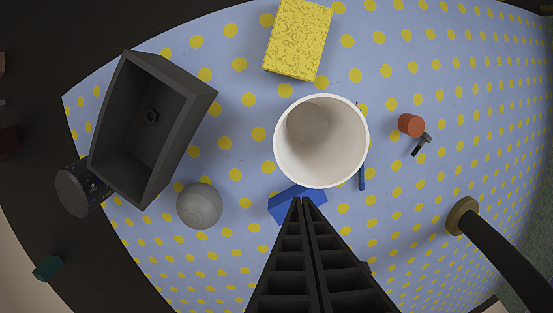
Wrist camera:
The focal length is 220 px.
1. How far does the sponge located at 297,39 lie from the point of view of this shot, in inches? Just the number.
8.7
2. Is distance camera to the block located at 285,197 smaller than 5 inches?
no
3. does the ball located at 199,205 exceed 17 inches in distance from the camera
no
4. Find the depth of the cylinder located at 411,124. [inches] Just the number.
10.1
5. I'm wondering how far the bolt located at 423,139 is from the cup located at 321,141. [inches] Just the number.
6.4
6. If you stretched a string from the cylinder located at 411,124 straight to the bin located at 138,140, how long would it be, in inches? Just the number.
15.4
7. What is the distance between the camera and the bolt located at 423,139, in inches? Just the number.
11.1
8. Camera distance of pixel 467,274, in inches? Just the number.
16.8
